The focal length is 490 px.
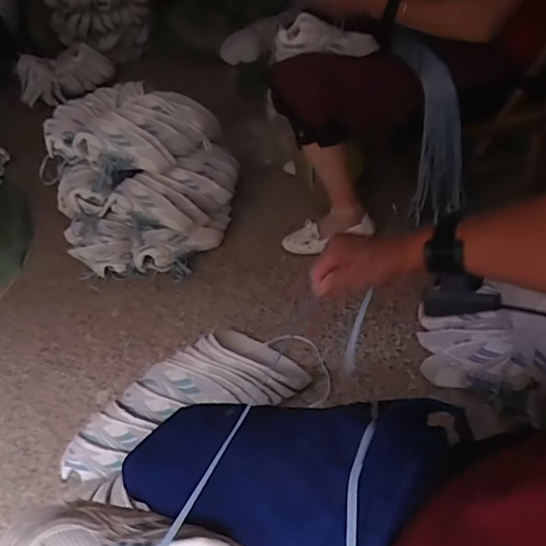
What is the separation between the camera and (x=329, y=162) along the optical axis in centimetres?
121.1

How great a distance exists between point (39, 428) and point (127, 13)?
2.257 meters

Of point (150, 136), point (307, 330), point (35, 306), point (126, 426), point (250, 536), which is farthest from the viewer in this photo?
point (35, 306)

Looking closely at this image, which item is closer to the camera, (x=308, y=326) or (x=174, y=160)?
(x=308, y=326)

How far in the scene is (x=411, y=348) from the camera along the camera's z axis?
1.038m

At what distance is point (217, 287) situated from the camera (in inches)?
49.65

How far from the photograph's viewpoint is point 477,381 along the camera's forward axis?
0.893 meters

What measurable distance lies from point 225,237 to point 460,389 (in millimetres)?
745

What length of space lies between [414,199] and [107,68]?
1804 millimetres

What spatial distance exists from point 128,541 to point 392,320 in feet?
2.596

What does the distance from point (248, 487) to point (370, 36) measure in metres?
1.091

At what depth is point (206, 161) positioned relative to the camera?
1.380 m

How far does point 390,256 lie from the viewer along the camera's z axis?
1.603 ft

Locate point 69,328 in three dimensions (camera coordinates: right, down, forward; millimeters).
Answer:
(-528, 145, 1279)

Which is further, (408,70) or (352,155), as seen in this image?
(352,155)

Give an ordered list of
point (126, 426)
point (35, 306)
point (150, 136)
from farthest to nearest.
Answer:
point (35, 306) → point (150, 136) → point (126, 426)

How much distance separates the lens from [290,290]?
3.995 ft

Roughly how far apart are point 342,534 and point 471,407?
626mm

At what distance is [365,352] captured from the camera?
104.5 cm

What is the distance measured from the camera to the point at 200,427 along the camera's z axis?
0.499 meters

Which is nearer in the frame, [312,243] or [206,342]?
[206,342]

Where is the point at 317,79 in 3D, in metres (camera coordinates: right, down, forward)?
(0.094, -0.409, 1.040)

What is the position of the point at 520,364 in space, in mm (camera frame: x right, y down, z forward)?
(414, 154, 823)
